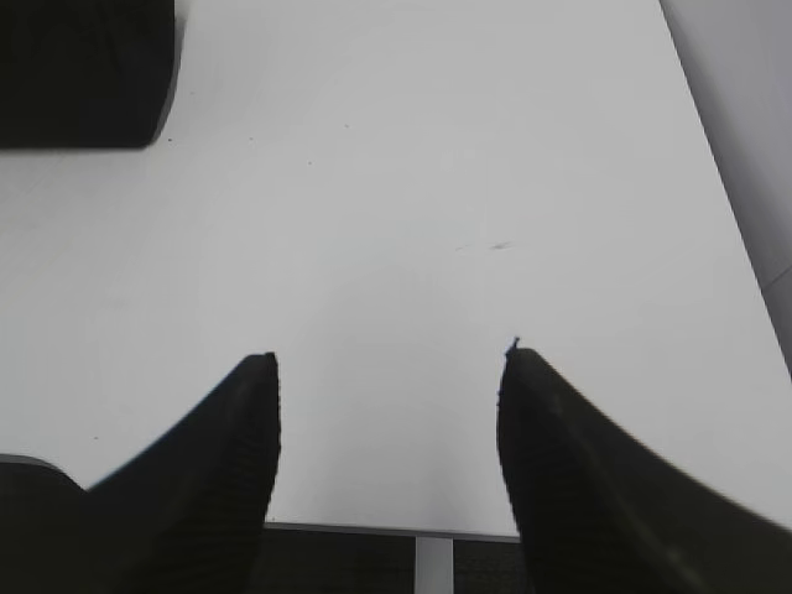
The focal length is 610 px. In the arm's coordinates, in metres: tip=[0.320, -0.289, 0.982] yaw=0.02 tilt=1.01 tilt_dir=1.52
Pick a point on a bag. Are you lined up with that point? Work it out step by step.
Bag: pixel (81, 68)
Where the gripper would land, going straight down: (344, 561)
Offset right in the image ≈ -0.164 m
Offset up in the image ≈ 0.257 m
Image right, in the arm's axes = (cos(yaw), sin(yaw)) = (cos(0.02), sin(0.02)) = (1.000, 0.020)
Image up, in the arm's axes = (-sin(yaw), cos(yaw)) = (-0.020, 1.000)
Move = offset right × image right + offset up × image up = -0.164 × (1.000, 0.020) + 0.257 × (-0.020, 1.000) = (-0.169, 0.254) m
Target = tip + move = (0.320, -0.289) + (-0.169, 0.254) = (0.151, -0.035) m
Length of the move = √((-0.169)² + 0.254²) = 0.305 m
Lined up (within 0.02 m)? 0.305 ≥ 0.02, so no
